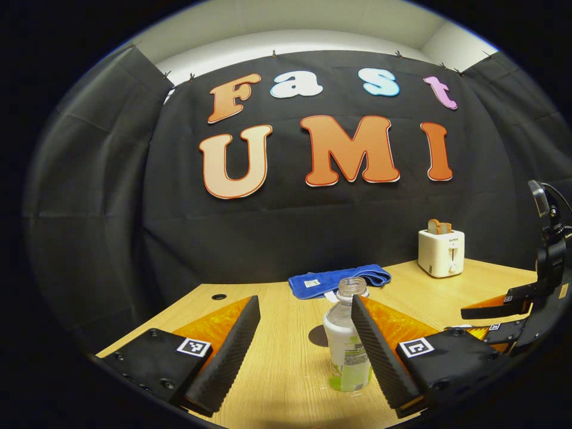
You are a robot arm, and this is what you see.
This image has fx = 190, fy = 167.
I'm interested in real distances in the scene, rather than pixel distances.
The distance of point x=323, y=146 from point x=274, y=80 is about 19.9 inches.
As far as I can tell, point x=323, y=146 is 23.8 inches from the camera.
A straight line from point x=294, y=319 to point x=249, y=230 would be 14.4 inches long.
